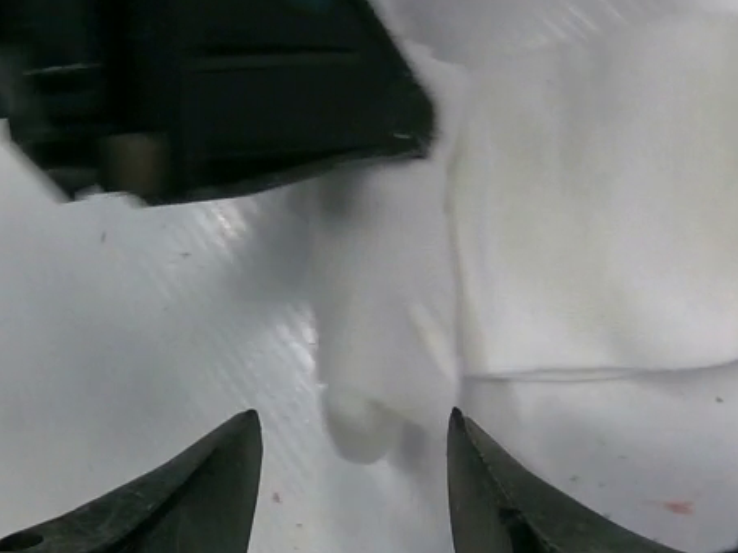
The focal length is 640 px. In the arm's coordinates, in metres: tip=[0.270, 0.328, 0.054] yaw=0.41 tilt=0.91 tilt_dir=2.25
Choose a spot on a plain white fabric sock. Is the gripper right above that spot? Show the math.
Plain white fabric sock: at (644, 184)
Spot straight below the gripper: (399, 414)
Error right in the image ~ 0.065 m
Error up in the image ~ 0.062 m
Image right, in the arm's axes = (cos(yaw), sin(yaw)) = (cos(0.41), sin(0.41)) = (0.917, 0.399)
Image up, in the arm's axes = (-sin(yaw), cos(yaw)) = (-0.399, 0.917)
Move = error right * image right + error up * image up = 0.065 * (0.917, 0.399) + 0.062 * (-0.399, 0.917) = (0.035, 0.083) m
Target = tip + move = (0.270, 0.328) + (0.035, 0.083) = (0.305, 0.411) m
Length of the move = sqrt(0.035**2 + 0.083**2) = 0.090 m
Lined up (within 0.02 m)? 0.090 >= 0.02, so no
